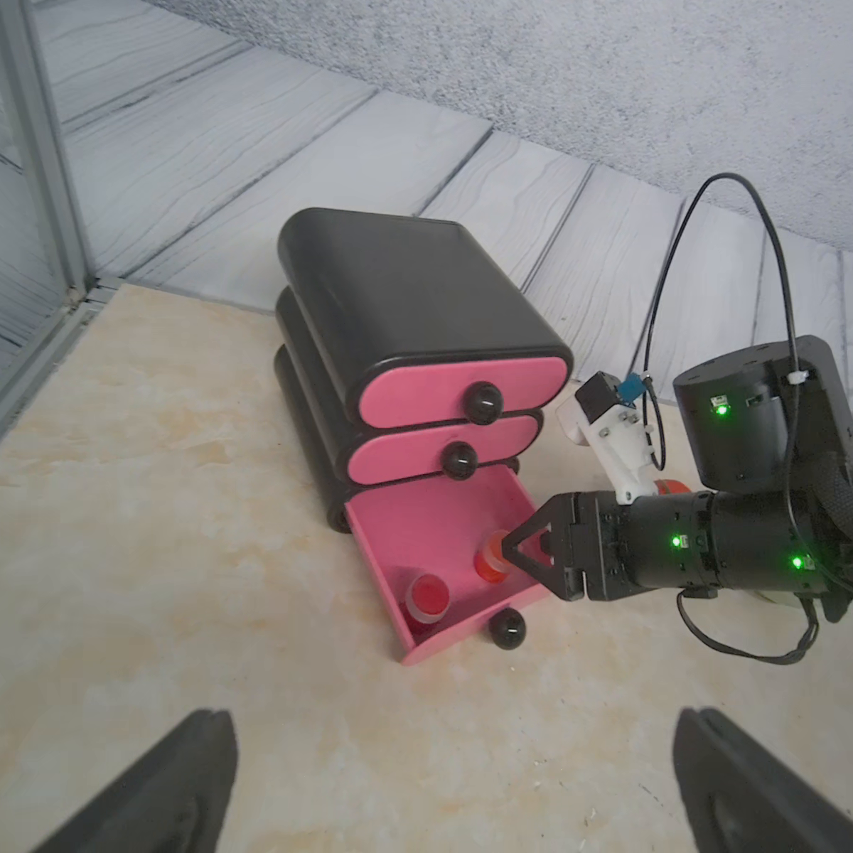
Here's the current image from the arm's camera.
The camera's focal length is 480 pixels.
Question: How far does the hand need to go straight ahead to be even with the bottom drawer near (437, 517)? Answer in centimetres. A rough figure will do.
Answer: 30

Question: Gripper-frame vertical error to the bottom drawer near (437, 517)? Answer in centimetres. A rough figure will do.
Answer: down: 16

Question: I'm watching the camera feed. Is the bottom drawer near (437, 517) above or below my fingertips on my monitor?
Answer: above

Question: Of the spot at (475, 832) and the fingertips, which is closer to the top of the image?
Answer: the fingertips

